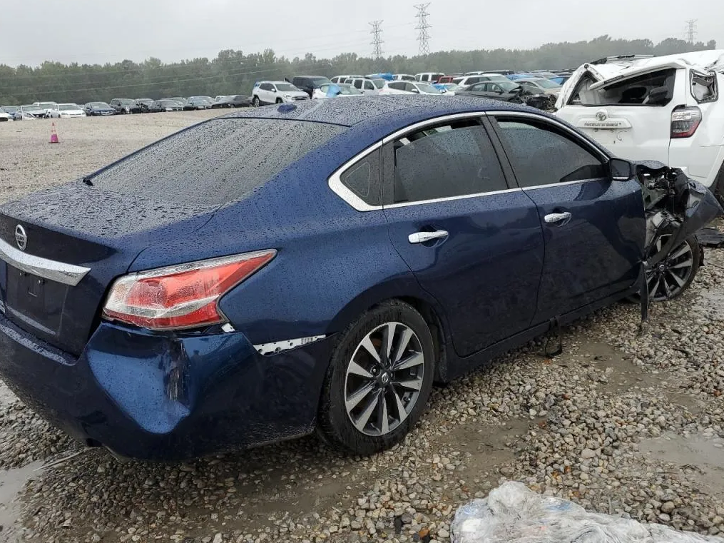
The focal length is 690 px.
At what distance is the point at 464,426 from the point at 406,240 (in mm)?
1060

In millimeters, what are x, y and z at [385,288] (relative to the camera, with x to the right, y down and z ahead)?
(102, 73, 2943)

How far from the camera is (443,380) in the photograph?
11.3 ft

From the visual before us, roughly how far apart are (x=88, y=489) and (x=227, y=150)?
5.47 ft

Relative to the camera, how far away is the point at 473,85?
29012 millimetres

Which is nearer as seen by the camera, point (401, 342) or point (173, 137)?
point (401, 342)

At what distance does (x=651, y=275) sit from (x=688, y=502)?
2.52m

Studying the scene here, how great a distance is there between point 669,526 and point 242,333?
5.86 feet

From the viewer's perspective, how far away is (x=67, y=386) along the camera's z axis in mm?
2630

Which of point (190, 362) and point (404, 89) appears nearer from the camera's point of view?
point (190, 362)

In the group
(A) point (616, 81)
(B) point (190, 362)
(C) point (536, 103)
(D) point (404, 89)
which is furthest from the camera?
(D) point (404, 89)

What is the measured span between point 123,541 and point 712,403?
2927 millimetres

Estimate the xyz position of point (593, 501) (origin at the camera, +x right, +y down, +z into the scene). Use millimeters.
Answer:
(951, 942, 2775)

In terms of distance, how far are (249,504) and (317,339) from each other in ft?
2.61

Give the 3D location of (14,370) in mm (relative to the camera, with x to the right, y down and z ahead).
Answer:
(-1437, 411, 2910)

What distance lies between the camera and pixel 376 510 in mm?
2815

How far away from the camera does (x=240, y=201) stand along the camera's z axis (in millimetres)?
2790

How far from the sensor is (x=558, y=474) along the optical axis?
2.98m

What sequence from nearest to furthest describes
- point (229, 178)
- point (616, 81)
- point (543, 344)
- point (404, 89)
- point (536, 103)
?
point (229, 178), point (543, 344), point (616, 81), point (536, 103), point (404, 89)

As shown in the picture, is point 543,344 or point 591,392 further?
point 543,344

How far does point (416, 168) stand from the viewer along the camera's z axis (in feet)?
10.8

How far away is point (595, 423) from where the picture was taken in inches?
134

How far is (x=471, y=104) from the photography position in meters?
3.74
